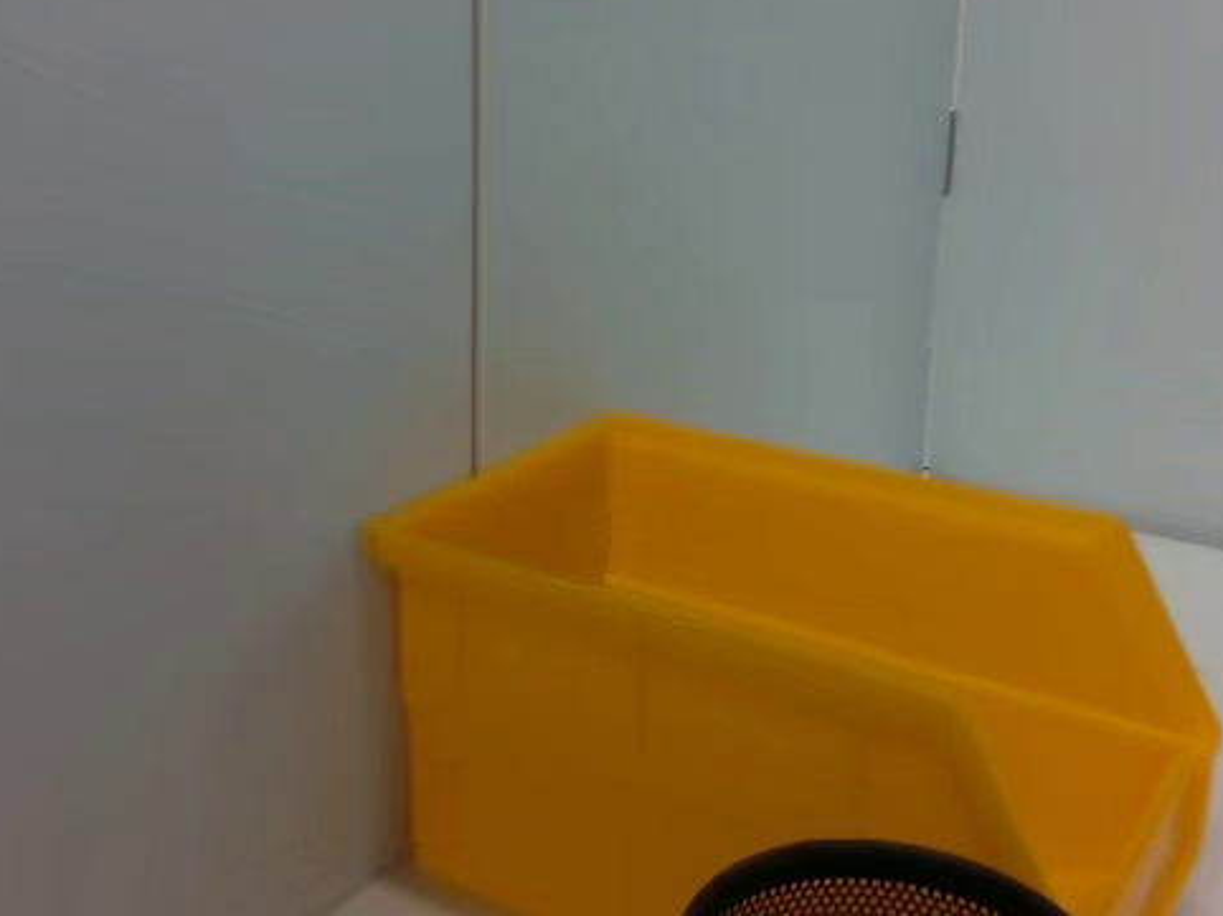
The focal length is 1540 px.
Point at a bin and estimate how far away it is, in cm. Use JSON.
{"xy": [808, 691], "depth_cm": 38.2}
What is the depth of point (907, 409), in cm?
82.2
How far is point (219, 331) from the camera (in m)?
0.398
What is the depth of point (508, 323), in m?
0.506
